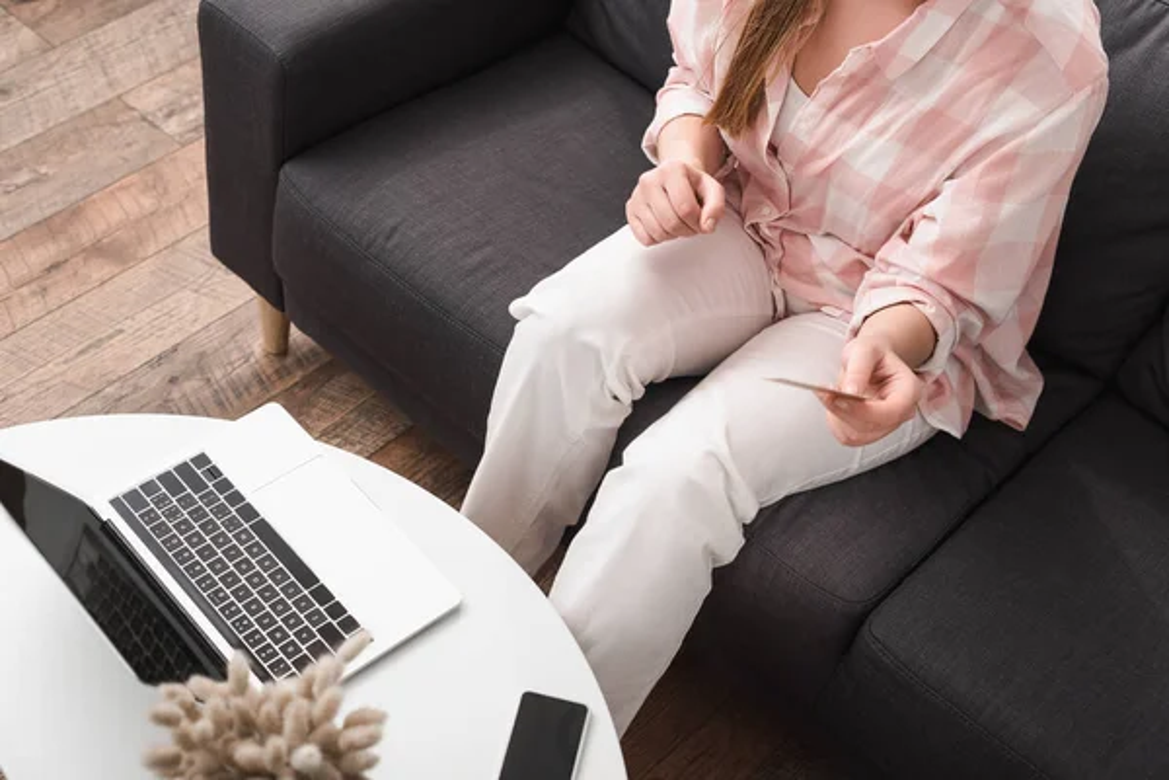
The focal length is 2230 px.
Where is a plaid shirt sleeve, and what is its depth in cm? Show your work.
Pixel: (986, 234)
Opposite edges: (920, 371), (1103, 78)
Size in the image = sqrt((1103 - 920)^2 + (371 - 78)^2) = 345 px
Real size ≈ 36.8 cm
Depth = focal length * real size / size in the image = 2230 * 36.8 / 345 = 237.9 cm
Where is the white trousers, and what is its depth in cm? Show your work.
Pixel: (675, 455)
Opposite edges: (616, 724), (737, 221)
Size in the image = sqrt((737 - 616)^2 + (724 - 221)^2) = 517 px
Real size ≈ 57.6 cm
Depth = focal length * real size / size in the image = 2230 * 57.6 / 517 = 248.4 cm
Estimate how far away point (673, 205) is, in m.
2.459
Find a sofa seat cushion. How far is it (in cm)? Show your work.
Pixel: (458, 213)
Opposite edges: (322, 338), (618, 73)
Size in the image = sqrt((618 - 322)^2 + (338 - 73)^2) = 397 px
Real size ≈ 49.2 cm
Depth = focal length * real size / size in the image = 2230 * 49.2 / 397 = 276.4 cm
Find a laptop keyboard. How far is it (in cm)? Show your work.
Pixel: (236, 568)
Opposite edges: (149, 480), (322, 654)
Size in the image = sqrt((322 - 149)^2 + (654 - 480)^2) = 245 px
Real size ≈ 24.7 cm
Depth = focal length * real size / size in the image = 2230 * 24.7 / 245 = 224.8 cm
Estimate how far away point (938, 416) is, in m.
2.480
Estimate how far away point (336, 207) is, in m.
2.740
